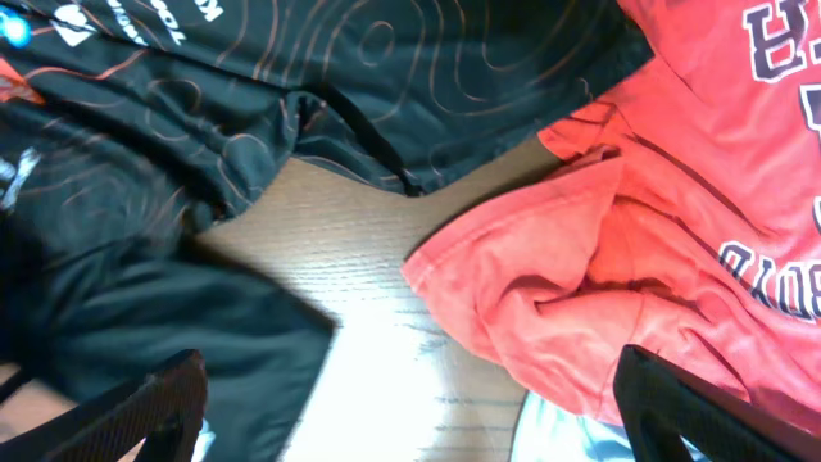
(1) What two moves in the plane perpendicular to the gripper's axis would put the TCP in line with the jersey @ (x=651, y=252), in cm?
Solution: Go 15.2 cm to the right and 4.9 cm down.
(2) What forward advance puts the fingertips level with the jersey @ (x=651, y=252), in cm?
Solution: The jersey @ (x=651, y=252) is 15.9 cm ahead.
